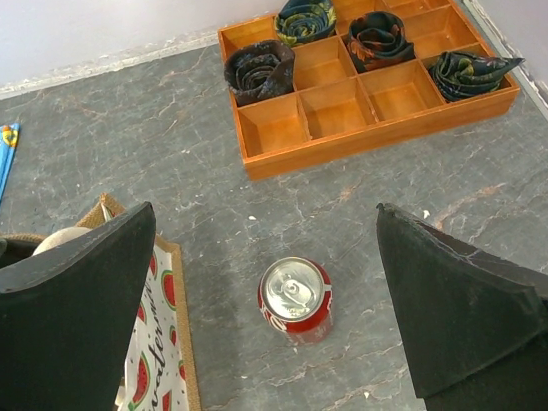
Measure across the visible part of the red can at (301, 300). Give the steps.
Actual size ≈ 6.0 cm
Edge pixels: (258, 302), (331, 299)
Size in pixels = sqrt((331 - 258)^2 + (302 - 299)^2) = 73 px
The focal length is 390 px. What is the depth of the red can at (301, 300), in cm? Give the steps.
Depth = focal length * actual size / size in pixels = 390 * 6.0 / 73 = 32.1 cm
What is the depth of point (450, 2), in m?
0.56
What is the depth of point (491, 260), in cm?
9.0
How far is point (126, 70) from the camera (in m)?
0.67
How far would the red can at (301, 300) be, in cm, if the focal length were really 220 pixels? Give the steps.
Depth = focal length * actual size / size in pixels = 220 * 6.0 / 73 = 18.1 cm
